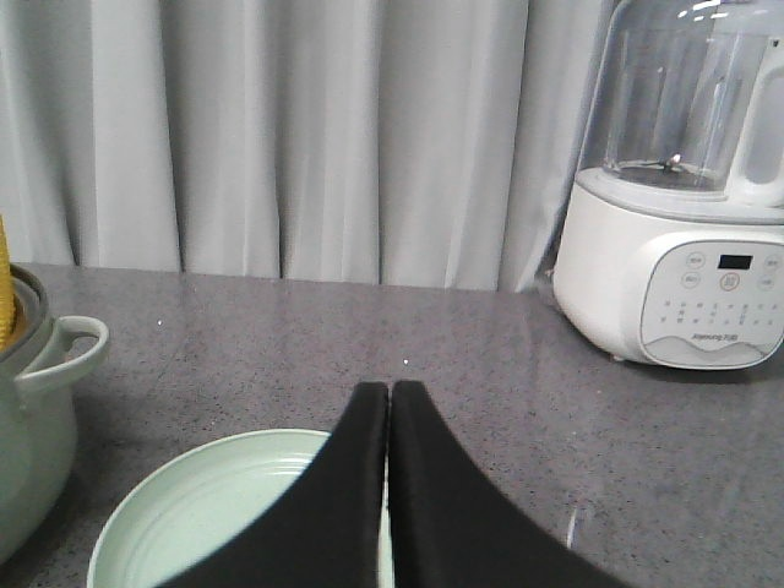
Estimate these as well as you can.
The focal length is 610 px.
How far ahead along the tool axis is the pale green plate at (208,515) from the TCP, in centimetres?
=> 21.4
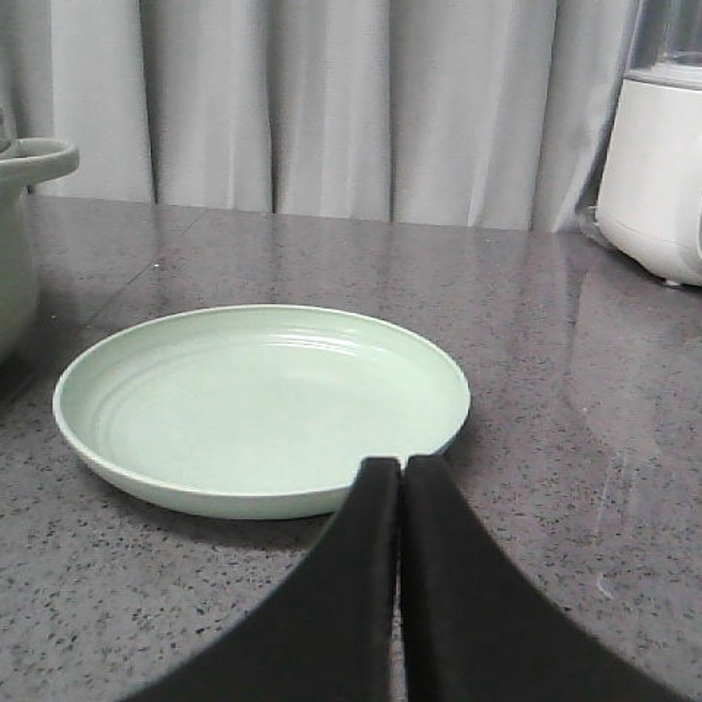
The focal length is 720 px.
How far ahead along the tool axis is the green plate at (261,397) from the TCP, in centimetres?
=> 24.8
